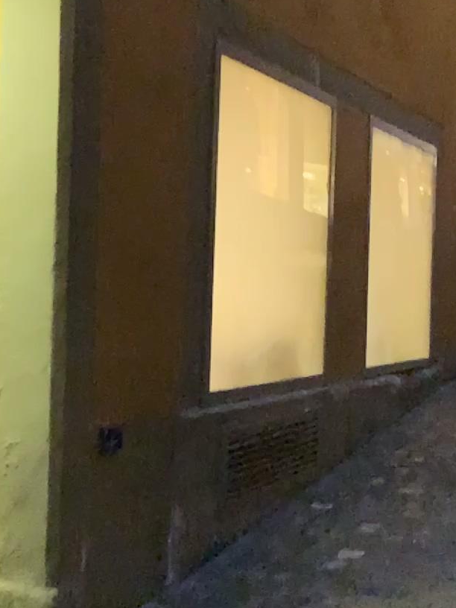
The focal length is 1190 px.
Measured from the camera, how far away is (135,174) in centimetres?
349

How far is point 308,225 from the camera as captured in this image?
16.0ft

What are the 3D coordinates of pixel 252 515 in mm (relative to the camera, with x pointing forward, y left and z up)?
(4351, -90, -780)

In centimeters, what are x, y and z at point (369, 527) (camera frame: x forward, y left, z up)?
(414, -50, -79)

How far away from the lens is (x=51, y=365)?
3182 millimetres

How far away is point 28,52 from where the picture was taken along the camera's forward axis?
3232mm

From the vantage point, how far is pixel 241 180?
422 cm

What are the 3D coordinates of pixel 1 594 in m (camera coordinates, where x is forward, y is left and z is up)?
(3.26, 0.62, -0.79)

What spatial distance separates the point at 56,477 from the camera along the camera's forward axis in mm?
3199

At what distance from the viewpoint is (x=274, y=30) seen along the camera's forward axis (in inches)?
174

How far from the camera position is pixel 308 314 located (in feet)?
16.3

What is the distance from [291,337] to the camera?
4781 millimetres
